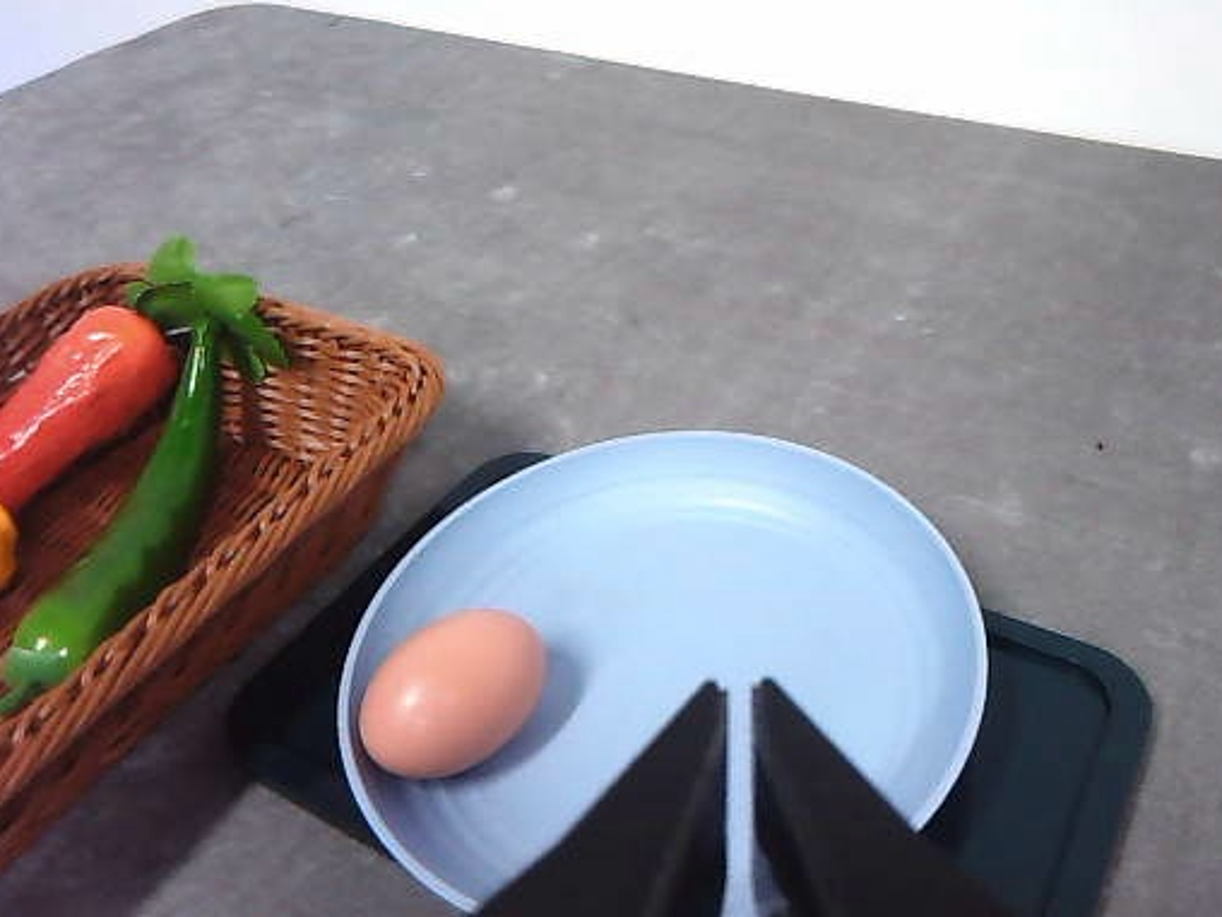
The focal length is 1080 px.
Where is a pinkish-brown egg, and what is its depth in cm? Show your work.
Pixel: (460, 684)
Edge pixels: (376, 759), (530, 627)
Apparent size = sqrt((530 - 376)**2 + (759 - 627)**2) = 203 px
Real size ~ 5.7 cm
Depth = focal length * real size / apparent size = 1080 * 5.7 / 203 = 30.3 cm
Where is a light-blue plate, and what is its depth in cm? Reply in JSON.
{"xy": [674, 561], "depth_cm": 39.4}
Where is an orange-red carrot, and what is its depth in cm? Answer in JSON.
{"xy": [114, 364], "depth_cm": 41.4}
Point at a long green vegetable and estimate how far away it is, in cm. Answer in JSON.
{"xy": [133, 561], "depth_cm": 36.6}
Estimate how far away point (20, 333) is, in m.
0.433
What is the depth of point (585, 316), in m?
0.538
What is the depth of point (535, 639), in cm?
33.8
